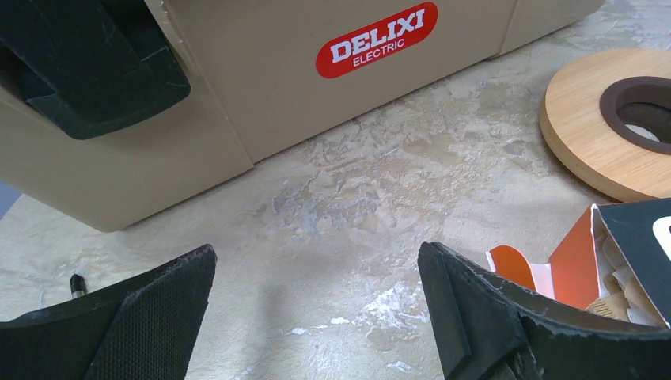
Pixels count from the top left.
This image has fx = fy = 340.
1. Looking at the image, how far left or right of the fingertips is the round wooden collar located at (608, 90)? Spell it out.
right seventeen centimetres
2. What side-to-side motion aligns the claw with the box located at (604, 275)? Spell it out.
right eleven centimetres
3. Robot self-check: advance 20 centimetres in gripper direction; still short of the round wooden collar located at (608, 90)? Answer yes or no.
no
4. Camera distance of the box located at (604, 275)? Spell it out.
fourteen centimetres
